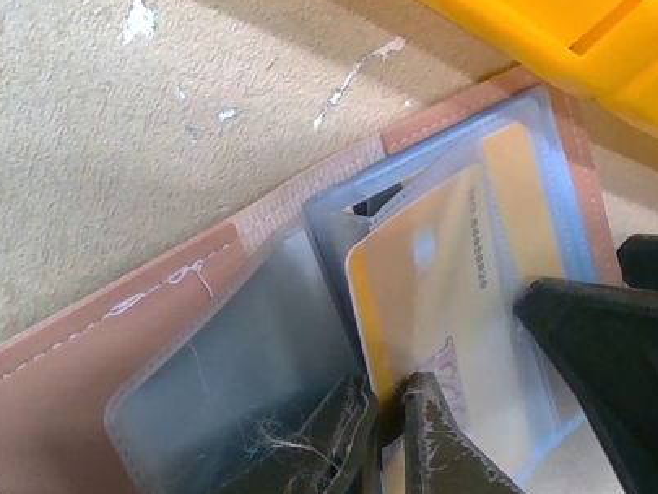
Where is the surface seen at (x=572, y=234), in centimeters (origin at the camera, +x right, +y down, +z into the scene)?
(6.8, -0.3, 18.8)

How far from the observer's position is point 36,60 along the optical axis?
0.417 feet

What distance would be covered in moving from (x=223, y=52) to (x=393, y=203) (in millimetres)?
47

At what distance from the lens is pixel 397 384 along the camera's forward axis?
15.0 cm

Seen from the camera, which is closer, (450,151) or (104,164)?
(104,164)

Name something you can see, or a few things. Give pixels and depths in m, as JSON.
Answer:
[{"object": "beige card", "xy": [445, 285], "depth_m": 0.162}]

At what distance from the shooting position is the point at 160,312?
0.142m

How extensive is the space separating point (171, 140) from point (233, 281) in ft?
0.100

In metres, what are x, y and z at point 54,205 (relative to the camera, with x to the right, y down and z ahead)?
(-0.048, -0.007, 0.131)

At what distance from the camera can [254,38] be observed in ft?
0.472

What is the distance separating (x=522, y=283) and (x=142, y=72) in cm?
10.3

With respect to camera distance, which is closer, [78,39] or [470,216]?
[78,39]

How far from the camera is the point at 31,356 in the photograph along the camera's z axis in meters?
0.132

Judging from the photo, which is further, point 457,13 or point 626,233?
point 626,233

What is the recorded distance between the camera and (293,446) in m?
0.100

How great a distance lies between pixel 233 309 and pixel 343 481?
0.067 meters

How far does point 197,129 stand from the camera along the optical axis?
0.141m

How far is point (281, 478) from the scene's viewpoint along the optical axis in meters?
0.088
